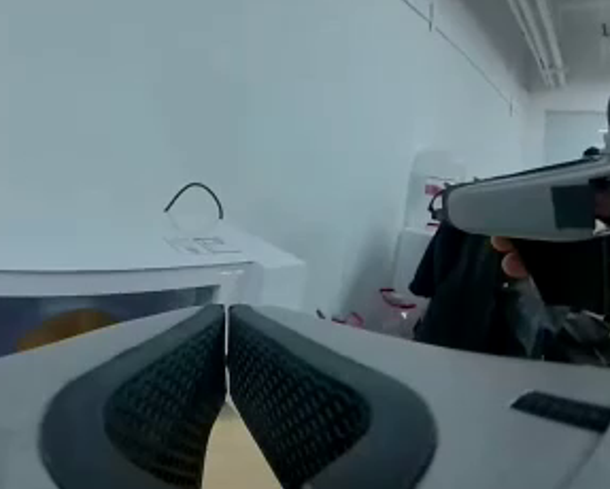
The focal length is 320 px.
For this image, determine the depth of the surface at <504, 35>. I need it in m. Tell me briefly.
2.91 m, roughly.

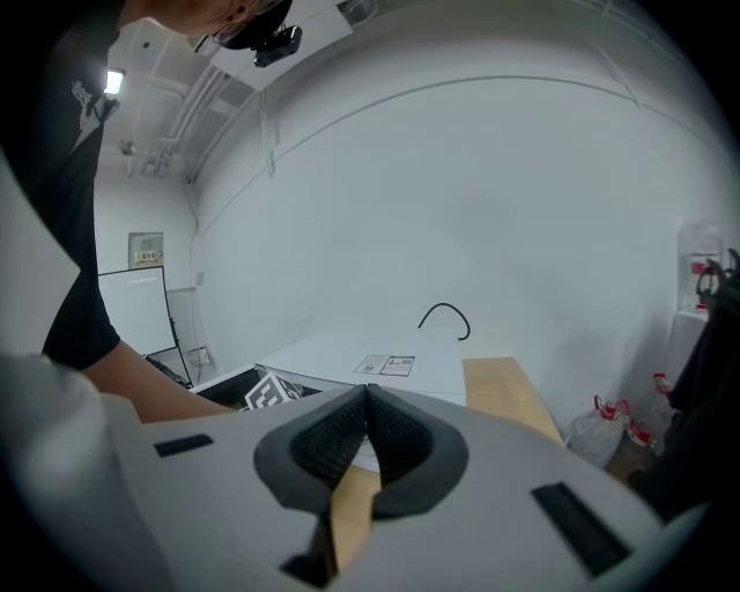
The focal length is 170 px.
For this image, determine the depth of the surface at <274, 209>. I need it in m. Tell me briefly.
0.99 m, roughly.

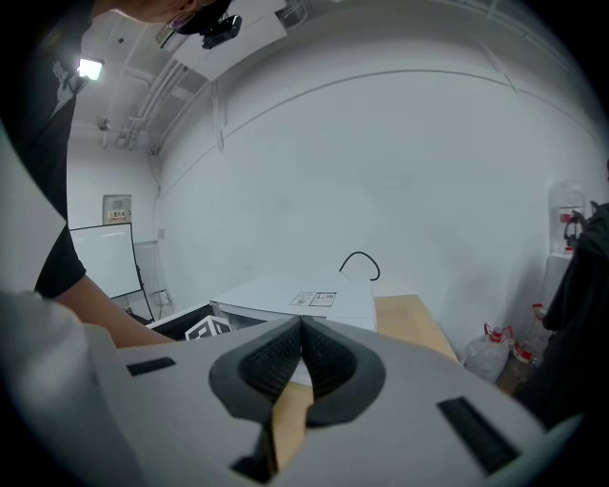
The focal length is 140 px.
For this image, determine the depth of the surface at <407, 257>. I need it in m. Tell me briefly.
0.64 m, roughly.

